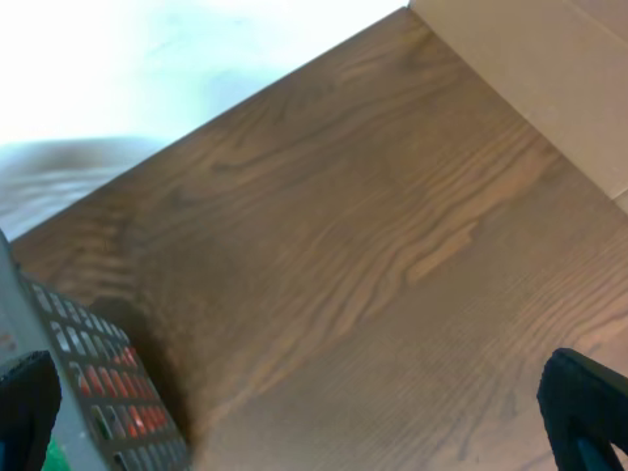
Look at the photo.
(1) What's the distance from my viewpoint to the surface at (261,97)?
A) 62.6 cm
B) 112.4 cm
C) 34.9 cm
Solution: A)
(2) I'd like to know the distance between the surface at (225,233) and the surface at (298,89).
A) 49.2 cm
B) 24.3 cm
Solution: B)
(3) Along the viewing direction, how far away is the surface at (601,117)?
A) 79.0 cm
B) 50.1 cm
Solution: B)
